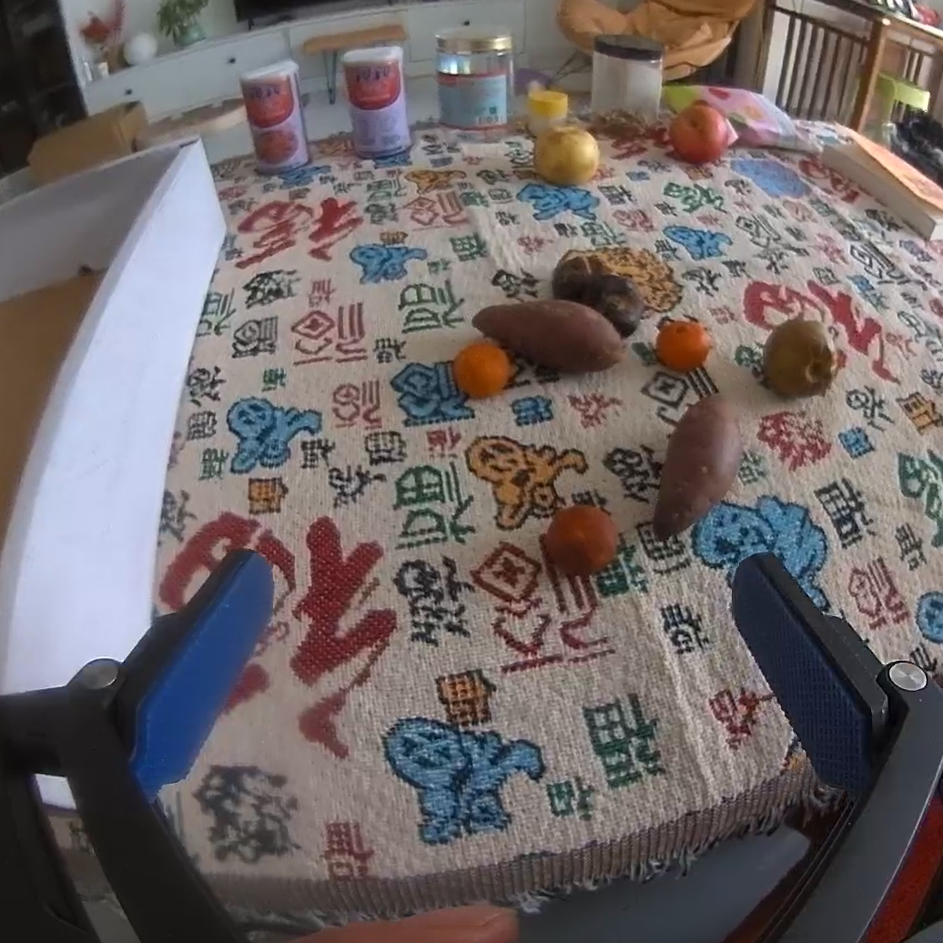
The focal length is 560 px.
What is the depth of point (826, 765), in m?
0.064
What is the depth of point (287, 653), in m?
0.218
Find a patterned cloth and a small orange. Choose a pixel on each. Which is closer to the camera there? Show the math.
Patterned cloth: at (448, 718), depth ≈ 20.1 cm
Small orange: at (483, 370), depth ≈ 31.1 cm
Comparison: 20.1 < 31.1
Answer: patterned cloth
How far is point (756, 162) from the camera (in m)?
0.576
